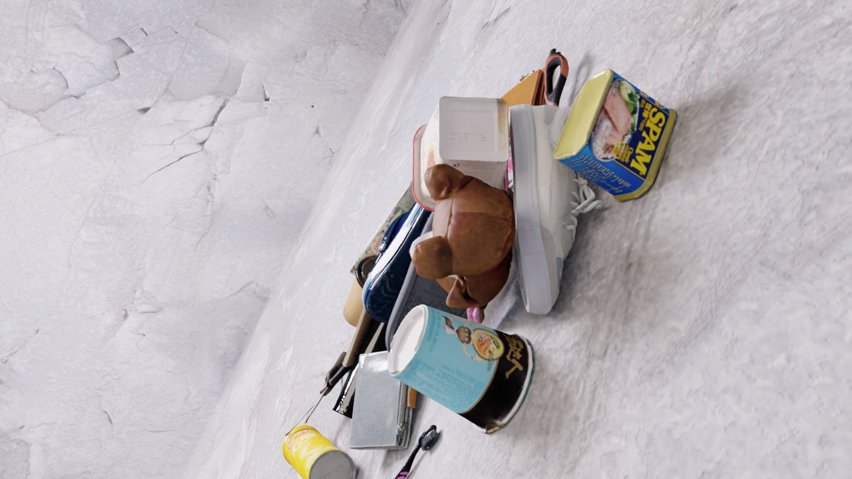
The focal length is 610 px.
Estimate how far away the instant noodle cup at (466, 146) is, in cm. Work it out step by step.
Edge pixels: (433, 110), (433, 209)
Real span parallel to the image plane ≈ 11.3 cm
Span in pixels = 209 - 110 = 99 px
Depth = focal length × real span / span in pixels = 610 × 11.3 / 99 = 69.6 cm
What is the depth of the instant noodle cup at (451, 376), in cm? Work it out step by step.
Edge pixels: (400, 323), (524, 397)
Real span parallel to the image plane ≈ 15.0 cm
Span in pixels = √((524 - 400)² + (397 - 323)²) = 144 px
Depth = focal length × real span / span in pixels = 610 × 15.0 / 144 = 63.5 cm
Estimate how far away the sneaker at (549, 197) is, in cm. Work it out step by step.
Edge pixels: (543, 104), (549, 311)
Real span parallel to the image plane ≈ 22.2 cm
Span in pixels = √((549 - 543)² + (311 - 104)²) = 207 px
Depth = focal length × real span / span in pixels = 610 × 22.2 / 207 = 65.4 cm
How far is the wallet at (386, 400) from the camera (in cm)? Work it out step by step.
Edge pixels: (386, 351), (375, 448)
Real span parallel to the image plane ≈ 13.4 cm
Span in pixels = √((386 - 375)² + (448 - 351)²) = 98 px
Depth = focal length × real span / span in pixels = 610 × 13.4 / 98 = 83.4 cm
